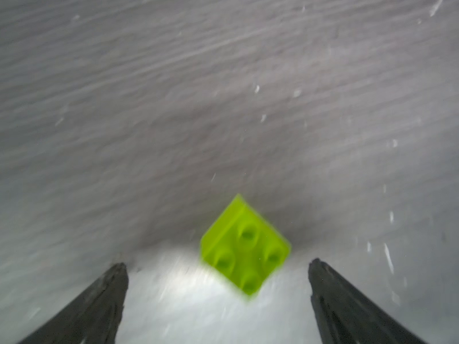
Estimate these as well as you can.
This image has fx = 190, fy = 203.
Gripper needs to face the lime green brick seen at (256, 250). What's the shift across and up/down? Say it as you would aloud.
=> Right by two centimetres, up by one centimetre.
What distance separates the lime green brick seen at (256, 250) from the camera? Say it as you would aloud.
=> Nine centimetres.
